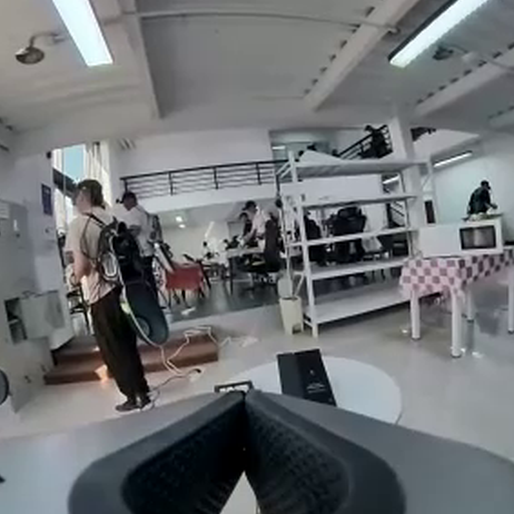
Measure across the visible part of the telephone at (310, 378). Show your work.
Real size: about 11.9 cm
Endpoints: (279, 383), (328, 376)
Size in the image = sqrt((328 - 279)^2 + (383 - 376)^2) = 49 px
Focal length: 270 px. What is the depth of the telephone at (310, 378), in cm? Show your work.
Depth = focal length * real size / size in the image = 270 * 11.9 / 49 = 65.6 cm
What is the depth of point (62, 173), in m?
4.663
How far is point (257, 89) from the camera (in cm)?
292.8
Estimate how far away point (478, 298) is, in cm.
281.7
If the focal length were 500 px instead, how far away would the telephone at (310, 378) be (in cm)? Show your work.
Depth = focal length * real size / size in the image = 500 * 11.9 / 49 = 121.4 cm
